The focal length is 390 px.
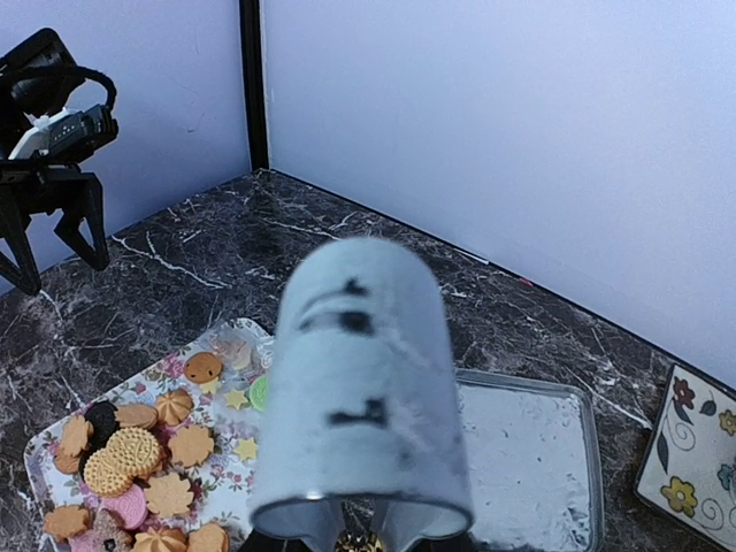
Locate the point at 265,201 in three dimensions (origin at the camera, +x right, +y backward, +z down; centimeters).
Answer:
(-16.5, -68.5, -13.4)

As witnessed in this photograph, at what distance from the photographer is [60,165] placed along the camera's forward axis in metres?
0.250

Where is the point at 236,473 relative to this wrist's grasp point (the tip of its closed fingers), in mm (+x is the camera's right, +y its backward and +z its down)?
(-103, -202, 114)

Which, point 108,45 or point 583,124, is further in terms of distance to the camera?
point 108,45

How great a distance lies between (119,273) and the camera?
0.511 m

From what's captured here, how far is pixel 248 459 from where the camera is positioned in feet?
1.001

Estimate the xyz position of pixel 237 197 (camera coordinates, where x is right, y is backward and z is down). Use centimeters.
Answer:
(-22.1, -69.7, -14.7)

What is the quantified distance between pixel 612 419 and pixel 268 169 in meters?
0.751

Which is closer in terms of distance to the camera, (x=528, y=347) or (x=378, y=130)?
(x=528, y=347)

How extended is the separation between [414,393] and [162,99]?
0.738 meters

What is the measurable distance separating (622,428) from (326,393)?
0.409 metres

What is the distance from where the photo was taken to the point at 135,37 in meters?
0.512

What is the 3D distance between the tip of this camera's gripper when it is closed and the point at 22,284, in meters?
0.272

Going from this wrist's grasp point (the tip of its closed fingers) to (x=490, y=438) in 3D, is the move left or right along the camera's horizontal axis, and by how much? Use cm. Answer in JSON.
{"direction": "right", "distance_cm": 12.4}

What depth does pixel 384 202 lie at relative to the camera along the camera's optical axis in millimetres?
672

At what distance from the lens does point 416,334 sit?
0.271 ft

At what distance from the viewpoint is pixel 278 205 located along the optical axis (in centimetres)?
67.2

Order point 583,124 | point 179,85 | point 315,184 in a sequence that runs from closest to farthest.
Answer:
1. point 583,124
2. point 179,85
3. point 315,184

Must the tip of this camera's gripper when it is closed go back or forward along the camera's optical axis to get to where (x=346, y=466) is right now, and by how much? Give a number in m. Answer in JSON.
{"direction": "back", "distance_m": 0.032}

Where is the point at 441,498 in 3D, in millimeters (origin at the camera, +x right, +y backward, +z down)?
(15, -64, 41)

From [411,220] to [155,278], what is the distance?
0.411 m

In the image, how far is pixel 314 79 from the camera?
0.643 meters

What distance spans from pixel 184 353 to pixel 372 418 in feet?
1.228

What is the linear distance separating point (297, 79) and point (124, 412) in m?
0.621

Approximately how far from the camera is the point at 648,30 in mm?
287

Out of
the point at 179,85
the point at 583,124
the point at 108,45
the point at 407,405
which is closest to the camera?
the point at 407,405

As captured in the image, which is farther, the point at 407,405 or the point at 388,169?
the point at 388,169
